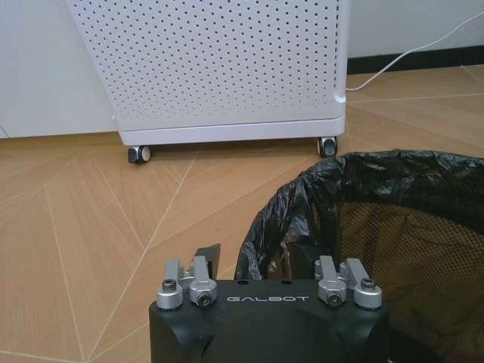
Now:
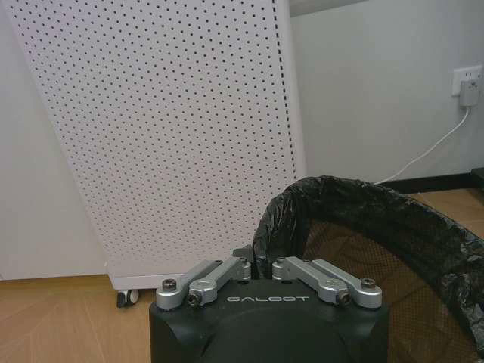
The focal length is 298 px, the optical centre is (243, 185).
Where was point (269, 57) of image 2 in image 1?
out of view
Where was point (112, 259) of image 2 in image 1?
[120, 110]
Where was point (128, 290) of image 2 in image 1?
[140, 146]
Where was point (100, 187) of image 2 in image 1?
[100, 14]
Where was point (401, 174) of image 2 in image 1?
[446, 42]
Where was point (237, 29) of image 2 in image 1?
out of view
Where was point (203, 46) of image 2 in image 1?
out of view
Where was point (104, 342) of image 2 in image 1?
[119, 192]
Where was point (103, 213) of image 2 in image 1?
[106, 51]
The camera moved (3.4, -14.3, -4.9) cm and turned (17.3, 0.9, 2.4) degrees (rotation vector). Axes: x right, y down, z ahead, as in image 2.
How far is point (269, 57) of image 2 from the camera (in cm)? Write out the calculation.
Same point in image 1: out of view, so can't triangulate
Depth ≈ 54.2 cm
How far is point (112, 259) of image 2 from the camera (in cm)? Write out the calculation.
Same point in image 1: (120, 110)
Lens distortion: small
With the camera's turn undone = (120, 110) rotated by (-17.3, -0.9, -2.4) degrees = (117, 206)
Disparity in y = 206 - 259 = -53 px
Pixels from centre = 206 - 185 = 21 px
Depth = (focal length × move down - pixels from centre × move ahead) / disparity = (298 × (-14.3) - 21 × (-4.9)) / (-53) = (-4261.4 - (-102.9)) / (-53) = -4158.5 / (-53) = 78.5 cm
